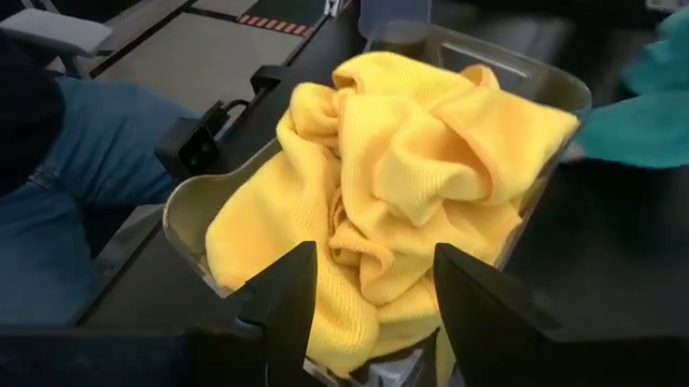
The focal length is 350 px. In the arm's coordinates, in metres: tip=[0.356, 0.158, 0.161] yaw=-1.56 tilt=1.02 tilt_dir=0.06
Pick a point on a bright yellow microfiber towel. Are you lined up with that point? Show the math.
Bright yellow microfiber towel: pixel (403, 170)
Where the gripper would land, going straight down: (380, 342)
Gap right in the image ≈ 0.014 m
Gap up in the image ≈ 0.058 m
Image right, in the arm's axes = (cos(yaw), sin(yaw)) = (cos(-1.56), sin(-1.56)) = (0.011, -1.000)
Image up, in the arm's axes = (-sin(yaw), cos(yaw)) = (1.000, 0.011)
Move = gap right × image right + gap up × image up = 0.014 × (0.011, -1.000) + 0.058 × (1.000, 0.011) = (0.058, -0.013) m
Target = tip + move = (0.356, 0.158) + (0.058, -0.013) = (0.414, 0.145) m
Distance to move = √(0.058² + (-0.013)²) = 0.059 m
Lined up (within 0.02 m)? 0.059 ≥ 0.02, so no
